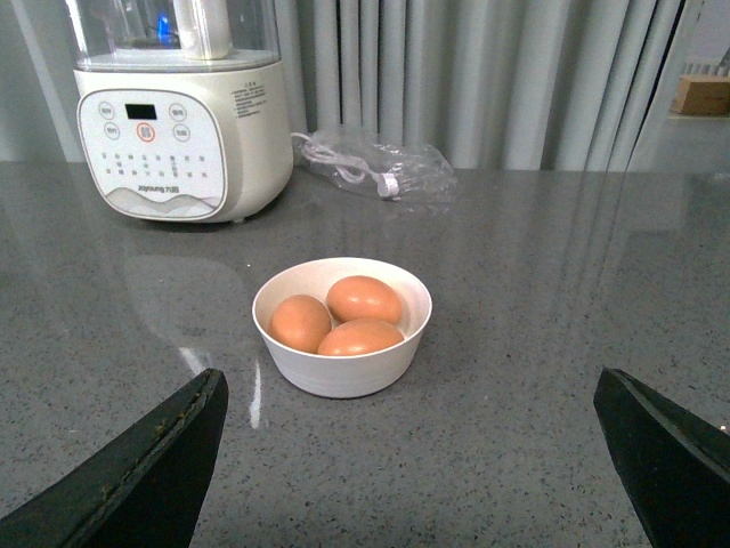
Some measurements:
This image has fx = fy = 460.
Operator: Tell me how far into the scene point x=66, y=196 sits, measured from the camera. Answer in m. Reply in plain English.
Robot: The range from the camera to point x=66, y=196 is 0.608 m.
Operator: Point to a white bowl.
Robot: x=343, y=370
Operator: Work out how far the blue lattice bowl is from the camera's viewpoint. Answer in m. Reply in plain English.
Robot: No blue lattice bowl in view, so I can't say.
